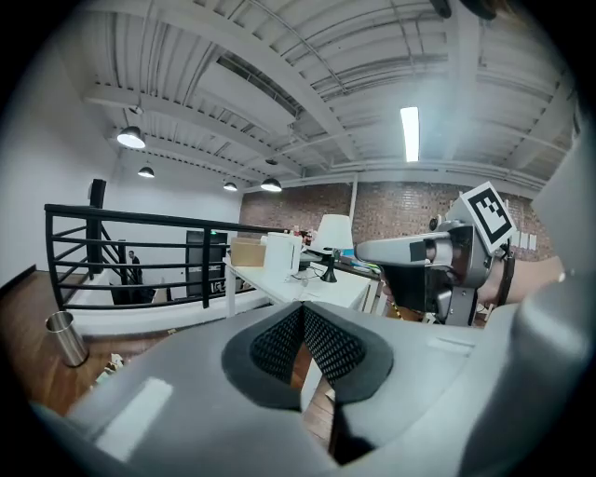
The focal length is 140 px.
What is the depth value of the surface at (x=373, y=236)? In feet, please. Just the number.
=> 9.6
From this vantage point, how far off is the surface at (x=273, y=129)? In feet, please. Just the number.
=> 6.9
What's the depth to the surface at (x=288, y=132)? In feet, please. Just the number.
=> 7.0
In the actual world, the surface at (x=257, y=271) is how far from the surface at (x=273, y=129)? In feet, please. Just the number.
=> 8.1
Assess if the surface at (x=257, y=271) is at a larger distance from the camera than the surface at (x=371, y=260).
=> Yes
